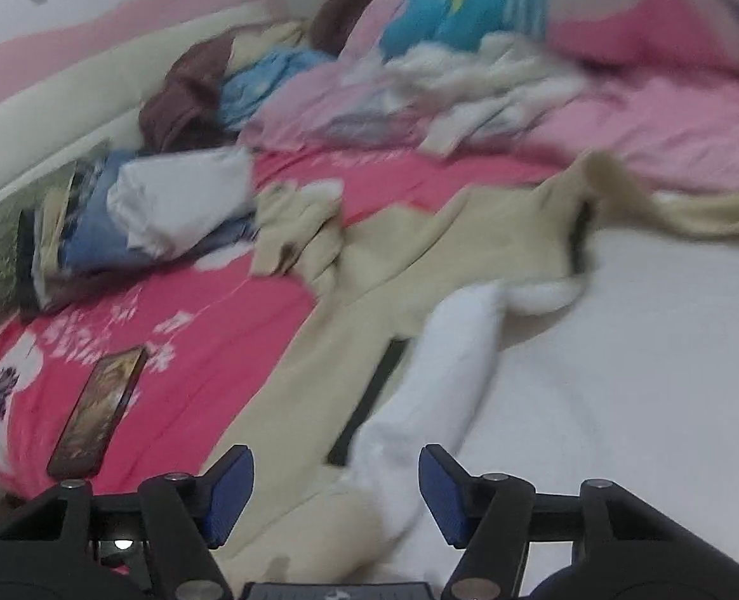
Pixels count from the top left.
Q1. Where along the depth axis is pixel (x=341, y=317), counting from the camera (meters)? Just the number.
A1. 0.407

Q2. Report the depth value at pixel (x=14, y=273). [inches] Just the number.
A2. 25.8

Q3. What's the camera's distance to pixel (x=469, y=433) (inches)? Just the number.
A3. 10.9

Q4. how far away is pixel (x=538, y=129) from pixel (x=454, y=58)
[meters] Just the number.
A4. 0.196

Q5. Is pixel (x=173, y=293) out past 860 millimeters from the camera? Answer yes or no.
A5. No

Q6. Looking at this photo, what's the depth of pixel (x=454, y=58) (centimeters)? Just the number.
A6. 65.8

